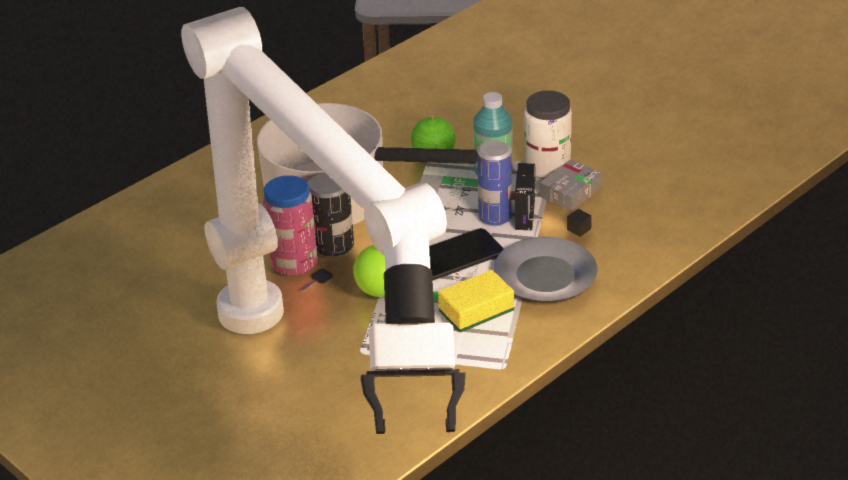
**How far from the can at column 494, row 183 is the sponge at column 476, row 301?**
0.24 m

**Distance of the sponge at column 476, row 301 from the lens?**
2.32 m

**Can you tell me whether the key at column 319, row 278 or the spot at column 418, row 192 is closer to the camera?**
the spot at column 418, row 192

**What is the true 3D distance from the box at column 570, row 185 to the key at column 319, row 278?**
0.44 m

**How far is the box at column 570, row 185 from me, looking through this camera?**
2.56 m

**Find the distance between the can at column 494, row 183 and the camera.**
2.47 m

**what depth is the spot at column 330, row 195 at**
2.40 m

